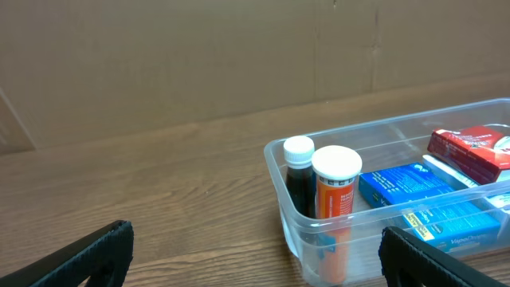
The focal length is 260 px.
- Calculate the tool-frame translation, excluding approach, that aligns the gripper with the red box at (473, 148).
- right: 230 mm and down: 51 mm
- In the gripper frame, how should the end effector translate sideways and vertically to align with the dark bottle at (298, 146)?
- right: 41 mm and down: 38 mm
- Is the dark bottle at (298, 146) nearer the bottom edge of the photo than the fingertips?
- no
